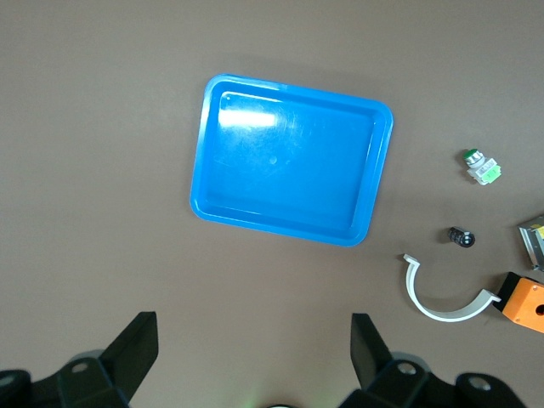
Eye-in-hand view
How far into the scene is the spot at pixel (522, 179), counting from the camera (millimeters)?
600
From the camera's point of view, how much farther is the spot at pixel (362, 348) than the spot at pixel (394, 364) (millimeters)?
21
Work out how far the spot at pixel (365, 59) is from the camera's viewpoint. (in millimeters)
576
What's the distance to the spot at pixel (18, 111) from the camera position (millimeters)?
626
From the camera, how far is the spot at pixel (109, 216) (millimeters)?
655
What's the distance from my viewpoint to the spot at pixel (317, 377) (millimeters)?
698
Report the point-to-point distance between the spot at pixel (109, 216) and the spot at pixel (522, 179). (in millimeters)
791
